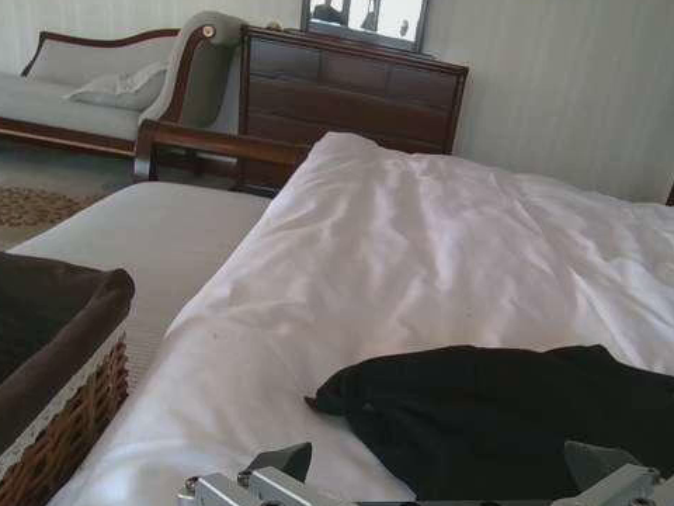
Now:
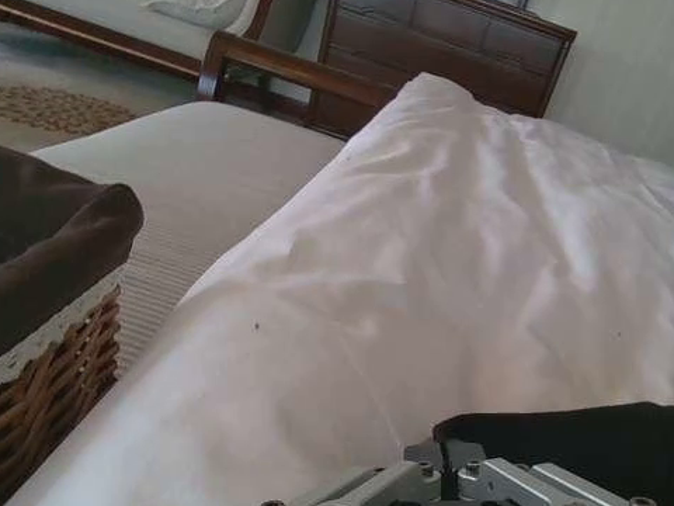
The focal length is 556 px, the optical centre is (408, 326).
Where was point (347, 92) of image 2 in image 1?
[267, 156]
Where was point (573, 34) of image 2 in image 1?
[466, 69]
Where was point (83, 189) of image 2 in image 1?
[95, 276]
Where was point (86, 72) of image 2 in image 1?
[18, 165]
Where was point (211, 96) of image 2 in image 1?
[147, 176]
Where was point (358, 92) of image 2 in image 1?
[277, 154]
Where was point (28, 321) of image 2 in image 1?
[88, 350]
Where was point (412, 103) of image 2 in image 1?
[320, 162]
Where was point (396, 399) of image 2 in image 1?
[301, 364]
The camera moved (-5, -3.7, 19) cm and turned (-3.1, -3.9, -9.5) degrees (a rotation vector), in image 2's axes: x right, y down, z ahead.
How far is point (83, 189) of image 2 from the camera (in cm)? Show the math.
Same point in image 1: (95, 276)
Lens distortion: small
Without the rotation = (95, 276) rotated by (3.1, 3.9, 9.5) degrees = (155, 201)
Shift in x = 155 - 83 = 72 px
Pixels from centre = 155 - 408 = -253 px
Depth = (focal length * move right - pixels from centre * move ahead) / shift = (556 * (-5) - (-253) * 19) / 72 = (-2780 - (-4807)) / 72 = 2027 / 72 = 28.2 cm
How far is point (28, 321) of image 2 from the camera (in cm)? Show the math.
Same point in image 1: (88, 350)
Lens distortion: small
Without the rotation = (88, 350) rotated by (3.1, 3.9, 9.5) degrees = (139, 271)
Shift in x = 139 - 28 = 111 px
Pixels from centre = 139 - 408 = -269 px
Depth = (focal length * move right - pixels from centre * move ahead) / shift = (556 * (-5) - (-269) * 19) / 111 = (-2780 - (-5111)) / 111 = 2331 / 111 = 21.0 cm
